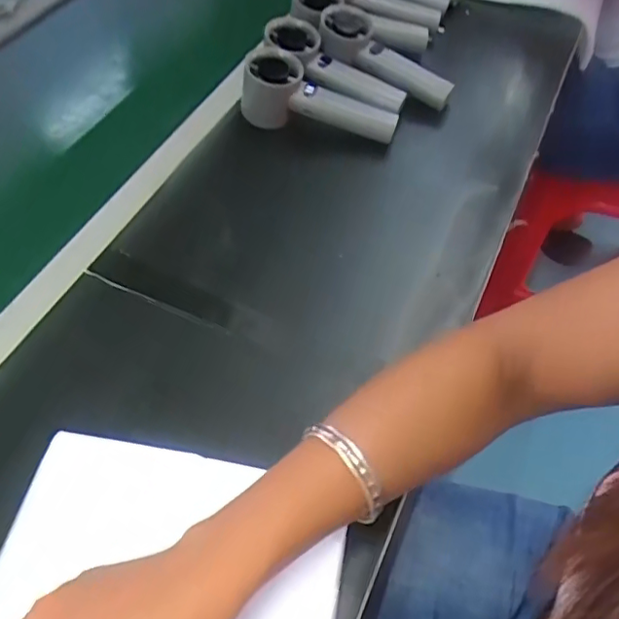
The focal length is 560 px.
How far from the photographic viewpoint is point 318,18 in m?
0.615

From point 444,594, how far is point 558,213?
754 millimetres

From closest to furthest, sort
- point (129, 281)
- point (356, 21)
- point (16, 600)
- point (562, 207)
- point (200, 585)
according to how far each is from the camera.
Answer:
point (200, 585) < point (16, 600) < point (129, 281) < point (356, 21) < point (562, 207)

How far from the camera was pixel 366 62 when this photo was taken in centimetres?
60.7

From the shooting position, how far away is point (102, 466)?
14.54 inches

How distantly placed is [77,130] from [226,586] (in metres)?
0.534

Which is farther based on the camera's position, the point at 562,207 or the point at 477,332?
the point at 562,207

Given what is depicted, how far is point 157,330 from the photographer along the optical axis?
443mm

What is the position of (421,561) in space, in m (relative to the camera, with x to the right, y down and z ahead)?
(0.089, 0.199, 0.445)

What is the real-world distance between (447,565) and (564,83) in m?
0.486

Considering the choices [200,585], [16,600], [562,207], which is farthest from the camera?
[562,207]

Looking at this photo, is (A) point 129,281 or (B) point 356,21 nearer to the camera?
(A) point 129,281

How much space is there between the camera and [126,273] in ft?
1.546

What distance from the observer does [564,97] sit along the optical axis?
616 millimetres

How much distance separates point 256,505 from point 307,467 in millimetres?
33

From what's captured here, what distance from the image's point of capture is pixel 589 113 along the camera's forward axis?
26.95 inches

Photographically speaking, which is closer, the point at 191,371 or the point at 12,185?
the point at 191,371

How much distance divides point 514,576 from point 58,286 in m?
0.432

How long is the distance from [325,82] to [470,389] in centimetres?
38.8

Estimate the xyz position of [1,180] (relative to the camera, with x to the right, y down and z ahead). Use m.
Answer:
(-0.355, -0.149, 0.649)

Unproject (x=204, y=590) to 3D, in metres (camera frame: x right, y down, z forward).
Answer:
(-0.050, 0.133, 0.267)

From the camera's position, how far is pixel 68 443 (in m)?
0.374

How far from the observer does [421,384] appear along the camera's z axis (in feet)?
1.111
